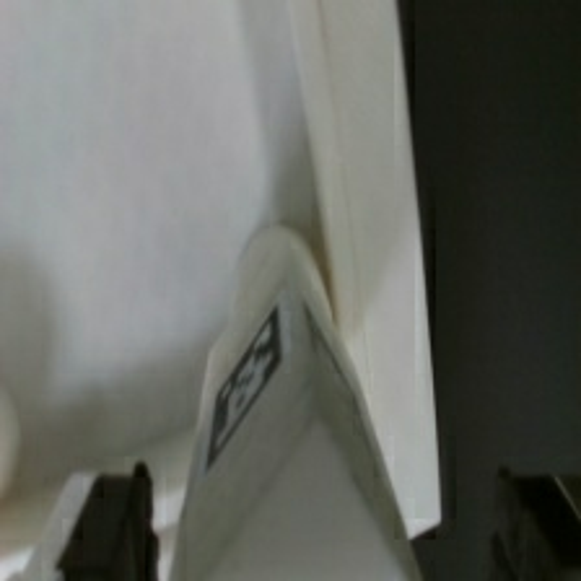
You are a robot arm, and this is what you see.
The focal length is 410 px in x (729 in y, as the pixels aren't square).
**The spot at (400,335) is how far from the camera in centimetres? Round it. Don't use digits.**
Thirteen centimetres

**Is the spot at (525,312) less than 30 centimetres from the camera?**
Yes

**Compute the depth of the spot at (141,120) in camera coordinates. I need it in centimetres. Round it. Don't use digits.**
Fourteen centimetres

